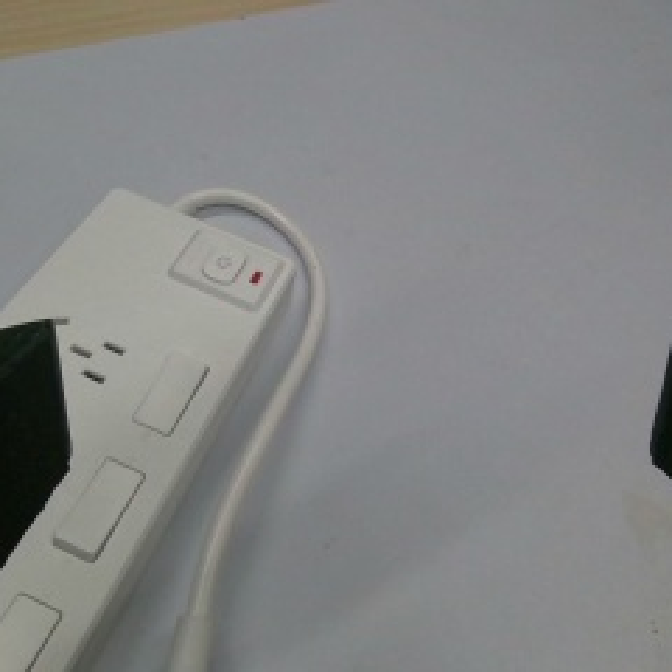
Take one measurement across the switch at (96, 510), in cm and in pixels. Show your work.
True size: about 2.9 cm
Edge pixels: (71, 553), (124, 465)
Size in pixels = sqrt((124 - 71)^2 + (553 - 465)^2) = 103 px
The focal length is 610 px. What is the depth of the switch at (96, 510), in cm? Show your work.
Depth = focal length * true size / size in pixels = 610 * 2.9 / 103 = 17.2 cm
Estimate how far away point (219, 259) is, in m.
0.24
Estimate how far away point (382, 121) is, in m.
0.35
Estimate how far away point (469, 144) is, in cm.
34.9
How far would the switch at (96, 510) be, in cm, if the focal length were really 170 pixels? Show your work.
Depth = focal length * true size / size in pixels = 170 * 2.9 / 103 = 4.8 cm
